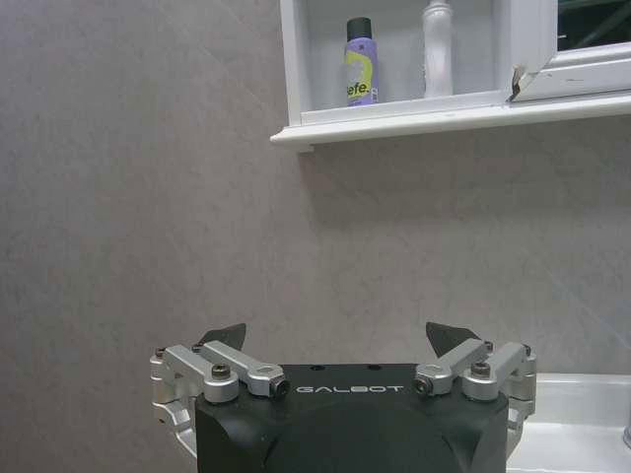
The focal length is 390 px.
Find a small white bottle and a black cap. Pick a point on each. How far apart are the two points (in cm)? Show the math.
Small white bottle: pixel (437, 15), depth ≈ 48.3 cm
Black cap: pixel (358, 27), depth ≈ 50.8 cm
Gap in the image plane ≈ 9.7 cm
Depth gap = 50.8 - 48.3 = 2.5 cm
Total distance = √(gap in the image plane² + depth gap²) = √(9.7² + 2.5²) = 10.0 cm
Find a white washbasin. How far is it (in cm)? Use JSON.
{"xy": [573, 436], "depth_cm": 52.8}
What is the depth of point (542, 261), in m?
0.56
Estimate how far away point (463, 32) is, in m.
0.54
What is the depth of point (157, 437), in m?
0.75
